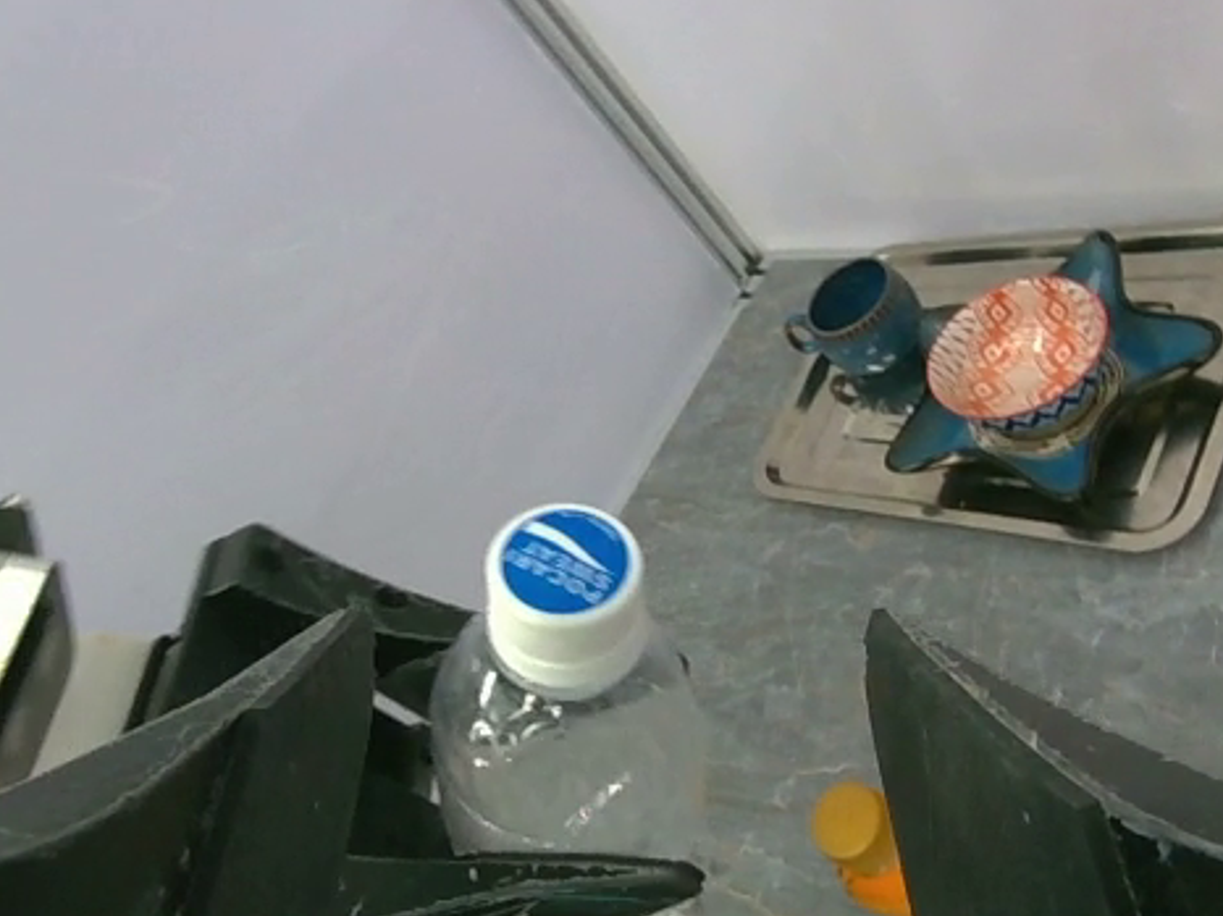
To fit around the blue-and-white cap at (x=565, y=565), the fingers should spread 28 millimeters.
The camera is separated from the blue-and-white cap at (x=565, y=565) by 193 millimeters.
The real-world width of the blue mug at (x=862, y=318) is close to 93 millimeters.
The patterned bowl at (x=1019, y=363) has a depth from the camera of 711 millimeters.
